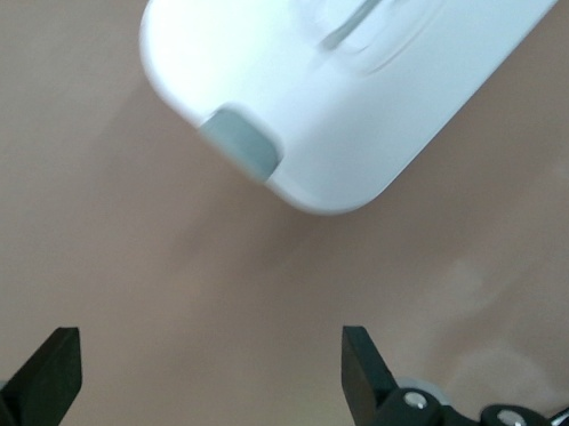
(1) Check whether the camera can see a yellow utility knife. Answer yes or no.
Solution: no
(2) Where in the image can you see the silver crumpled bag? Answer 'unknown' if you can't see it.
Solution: unknown
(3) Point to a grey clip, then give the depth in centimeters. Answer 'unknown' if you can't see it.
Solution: x=242, y=141, 33 centimeters
